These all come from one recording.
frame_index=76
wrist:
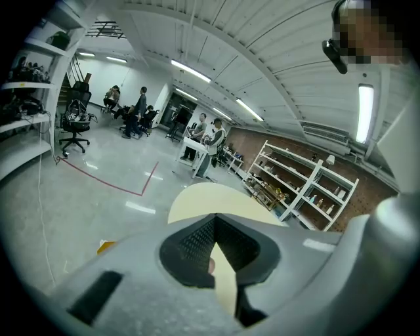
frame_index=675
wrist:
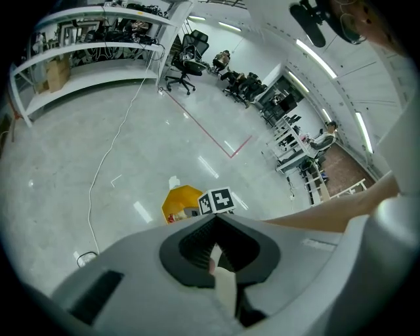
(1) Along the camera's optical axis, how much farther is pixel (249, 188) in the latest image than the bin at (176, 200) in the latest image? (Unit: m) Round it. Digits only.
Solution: 0.5
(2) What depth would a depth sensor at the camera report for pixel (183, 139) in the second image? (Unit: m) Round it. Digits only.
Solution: 1.0
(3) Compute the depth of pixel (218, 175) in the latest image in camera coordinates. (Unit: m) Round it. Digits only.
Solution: 1.0
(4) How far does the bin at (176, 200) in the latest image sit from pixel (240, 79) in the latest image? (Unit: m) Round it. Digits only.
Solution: 3.8
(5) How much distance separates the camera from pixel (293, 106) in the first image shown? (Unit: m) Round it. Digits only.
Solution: 1.8
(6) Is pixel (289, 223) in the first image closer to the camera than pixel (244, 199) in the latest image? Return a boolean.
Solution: False
